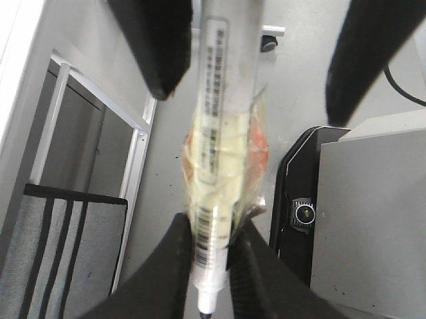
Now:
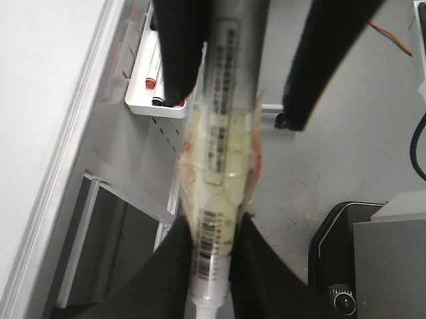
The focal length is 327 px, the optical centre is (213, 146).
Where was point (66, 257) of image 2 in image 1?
[36, 138]
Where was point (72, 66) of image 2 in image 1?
out of view
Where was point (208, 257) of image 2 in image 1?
moved
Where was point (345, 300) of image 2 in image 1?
[306, 210]
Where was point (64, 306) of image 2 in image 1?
[36, 185]
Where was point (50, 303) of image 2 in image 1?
[22, 179]
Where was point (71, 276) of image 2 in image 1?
[43, 158]
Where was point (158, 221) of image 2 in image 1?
[133, 128]
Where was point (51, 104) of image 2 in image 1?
out of view
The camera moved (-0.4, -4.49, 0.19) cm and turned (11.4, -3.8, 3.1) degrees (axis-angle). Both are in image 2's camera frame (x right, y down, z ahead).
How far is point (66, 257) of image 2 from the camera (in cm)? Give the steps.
Same point in image 1: (36, 138)
Lens distortion: small
With the camera's turn undone = (36, 138) rotated by (-11.4, 3.8, -3.1) degrees = (62, 212)
Disparity in y = 212 - 257 = -45 px
Pixels from centre = 212 - 146 = 66 px
Depth = (focal length · move down - pixels from centre · move ahead) / disparity = (327 · (-4.49) - 66 · 0.19) / (-45) = (-1468.23 - 12.54) / (-45) = -1480.77 / (-45) = 32.9 cm
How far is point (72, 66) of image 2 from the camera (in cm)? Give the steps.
Same point in image 1: out of view, so can't triangulate
Estimated depth ≈ 28.6 cm
